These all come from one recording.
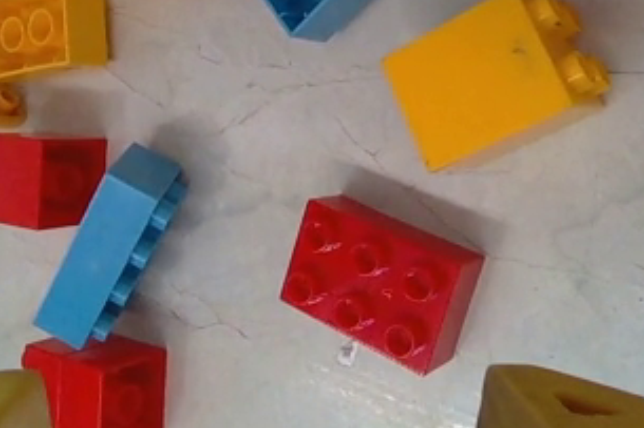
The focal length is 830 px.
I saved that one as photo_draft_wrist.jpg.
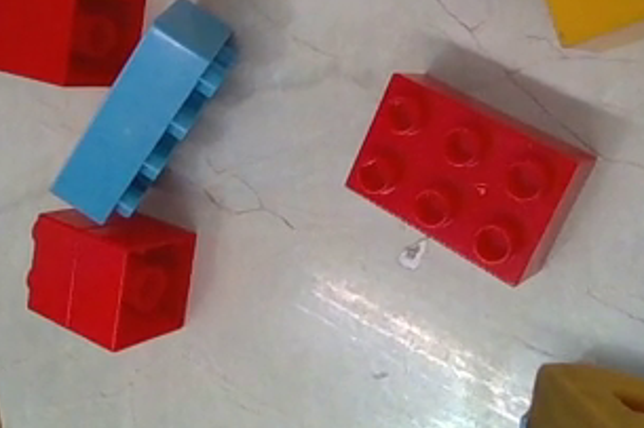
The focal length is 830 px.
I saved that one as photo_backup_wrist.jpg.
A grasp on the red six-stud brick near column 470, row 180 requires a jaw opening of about 34 millimetres.
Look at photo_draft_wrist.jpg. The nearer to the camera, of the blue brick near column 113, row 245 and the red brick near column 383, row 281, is the red brick.
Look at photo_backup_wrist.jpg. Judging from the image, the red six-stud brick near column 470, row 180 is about 49 millimetres long.
